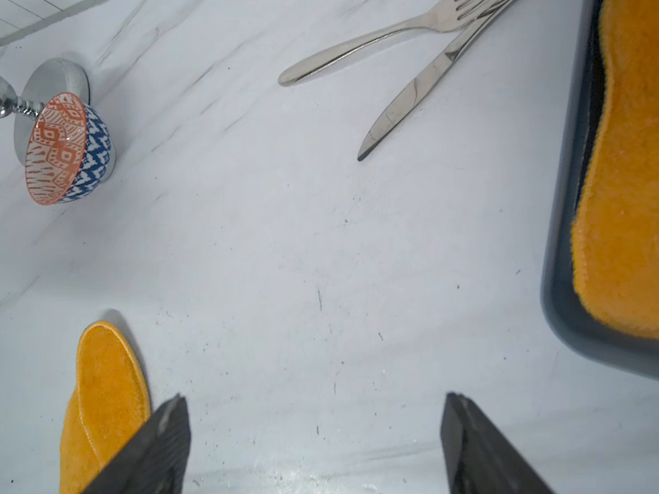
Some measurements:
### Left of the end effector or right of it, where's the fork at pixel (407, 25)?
The fork at pixel (407, 25)? right.

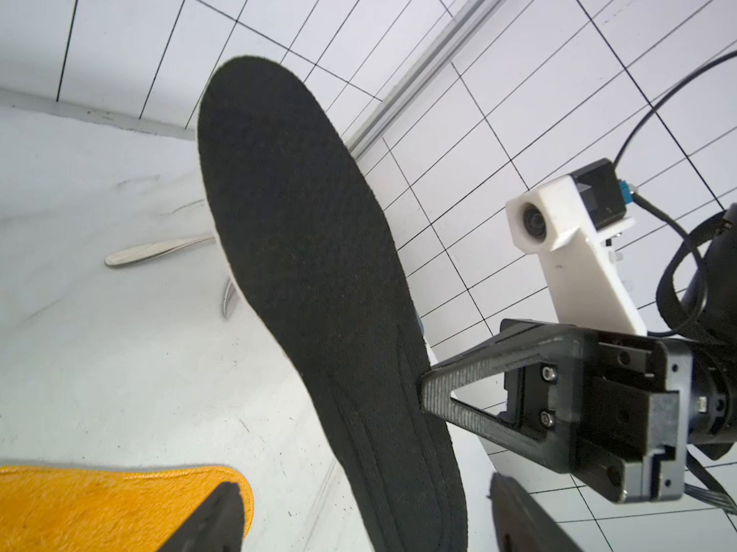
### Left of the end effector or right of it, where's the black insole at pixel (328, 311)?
The black insole at pixel (328, 311)? left.

